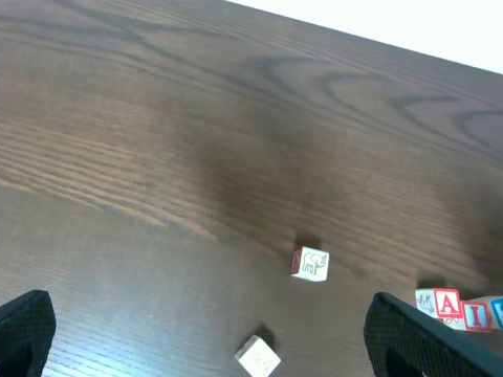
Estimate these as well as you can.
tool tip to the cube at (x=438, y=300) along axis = 8.0 inches.
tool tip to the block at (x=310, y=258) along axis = 8.8 inches.
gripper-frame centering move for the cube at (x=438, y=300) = Right: 9.8 inches / down: 7.6 inches.
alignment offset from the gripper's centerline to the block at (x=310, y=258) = Right: 4.4 inches / down: 6.1 inches.
